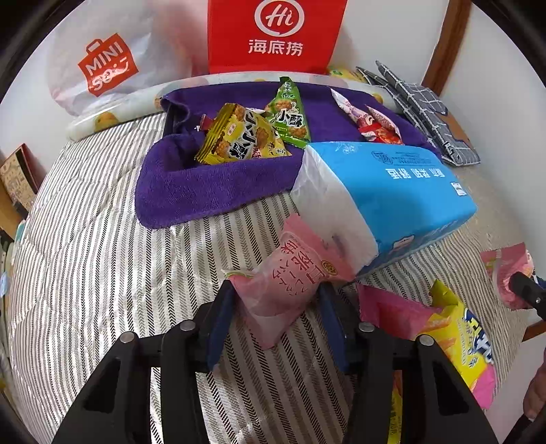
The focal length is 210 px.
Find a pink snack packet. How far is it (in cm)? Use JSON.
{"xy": [275, 292], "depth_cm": 10.8}
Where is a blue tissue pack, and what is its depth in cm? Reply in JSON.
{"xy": [382, 201], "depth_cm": 10.3}
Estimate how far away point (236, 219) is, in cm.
15.6
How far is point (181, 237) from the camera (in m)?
0.143
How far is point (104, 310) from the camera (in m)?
0.102
